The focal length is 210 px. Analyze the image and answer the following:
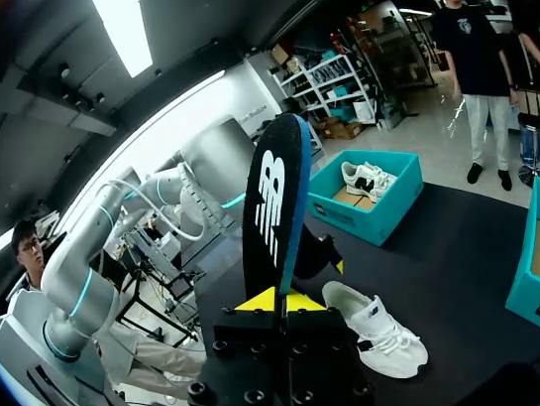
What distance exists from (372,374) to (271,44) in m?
5.502

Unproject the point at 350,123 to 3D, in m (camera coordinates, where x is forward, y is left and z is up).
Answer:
(3.416, -1.444, 1.466)

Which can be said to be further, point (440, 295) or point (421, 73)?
point (421, 73)

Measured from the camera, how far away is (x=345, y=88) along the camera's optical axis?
10.156 feet

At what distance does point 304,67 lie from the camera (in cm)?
334.6

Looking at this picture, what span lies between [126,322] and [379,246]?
318.6cm

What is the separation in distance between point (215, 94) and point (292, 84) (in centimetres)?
181.2

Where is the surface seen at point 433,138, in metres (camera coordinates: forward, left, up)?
(1.957, -2.058, 0.855)

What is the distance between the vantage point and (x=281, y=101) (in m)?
4.385

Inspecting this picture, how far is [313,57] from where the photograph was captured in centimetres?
297.3

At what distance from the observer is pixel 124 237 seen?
1.693m

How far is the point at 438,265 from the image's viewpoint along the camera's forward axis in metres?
0.375

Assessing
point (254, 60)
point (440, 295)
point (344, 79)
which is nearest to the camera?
point (440, 295)

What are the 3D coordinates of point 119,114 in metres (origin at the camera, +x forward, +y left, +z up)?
(3.416, 3.354, 1.973)

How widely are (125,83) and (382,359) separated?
4768 millimetres

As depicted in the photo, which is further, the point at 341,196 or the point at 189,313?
the point at 189,313

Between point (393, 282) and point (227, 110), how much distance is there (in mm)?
4571

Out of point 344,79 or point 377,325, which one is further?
point 344,79

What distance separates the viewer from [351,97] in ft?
10.676

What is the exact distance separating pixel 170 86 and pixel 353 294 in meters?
4.932

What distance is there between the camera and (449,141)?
173.1 centimetres

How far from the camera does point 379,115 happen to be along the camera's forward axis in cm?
284.4

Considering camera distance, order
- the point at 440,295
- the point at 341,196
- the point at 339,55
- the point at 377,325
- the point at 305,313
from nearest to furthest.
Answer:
the point at 305,313 < the point at 377,325 < the point at 440,295 < the point at 341,196 < the point at 339,55
